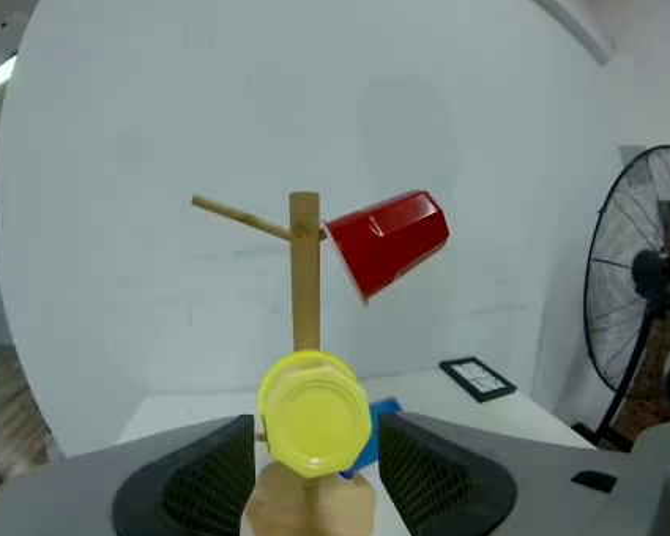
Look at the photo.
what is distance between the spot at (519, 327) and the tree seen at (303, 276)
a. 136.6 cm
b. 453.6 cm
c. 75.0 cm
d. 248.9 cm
c. 75.0 cm
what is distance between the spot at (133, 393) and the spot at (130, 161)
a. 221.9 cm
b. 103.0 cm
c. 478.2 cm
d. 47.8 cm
d. 47.8 cm
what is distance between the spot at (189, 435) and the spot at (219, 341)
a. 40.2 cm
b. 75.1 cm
a. 40.2 cm
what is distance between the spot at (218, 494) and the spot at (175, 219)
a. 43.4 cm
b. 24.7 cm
a. 43.4 cm
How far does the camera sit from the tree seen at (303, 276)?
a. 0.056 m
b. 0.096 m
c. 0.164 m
c. 0.164 m
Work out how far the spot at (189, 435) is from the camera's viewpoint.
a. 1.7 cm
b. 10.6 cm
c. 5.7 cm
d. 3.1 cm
c. 5.7 cm
